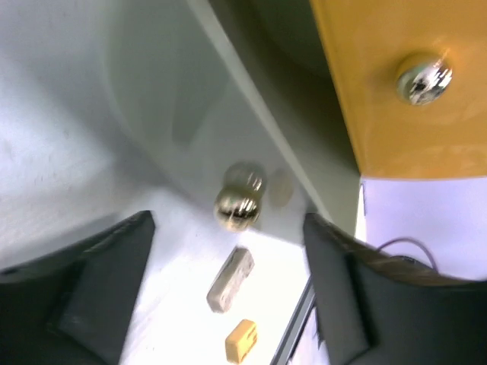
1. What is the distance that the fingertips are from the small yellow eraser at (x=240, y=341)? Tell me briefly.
Estimated at 15.1 cm.
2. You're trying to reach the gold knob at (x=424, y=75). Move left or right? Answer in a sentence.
For the gold knob at (x=424, y=75), it's right.
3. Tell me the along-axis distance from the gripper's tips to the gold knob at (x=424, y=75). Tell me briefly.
Estimated 3.8 cm.
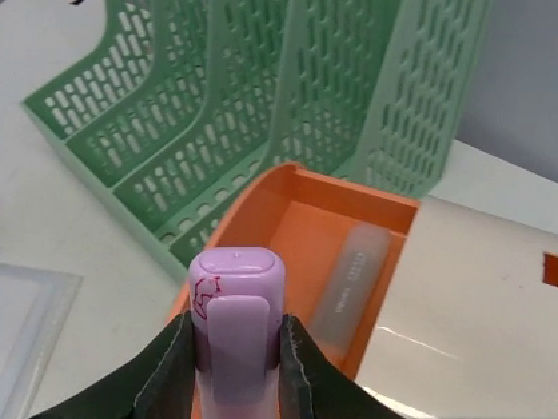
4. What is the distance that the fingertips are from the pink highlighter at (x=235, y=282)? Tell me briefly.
Estimated at 2.5 cm.
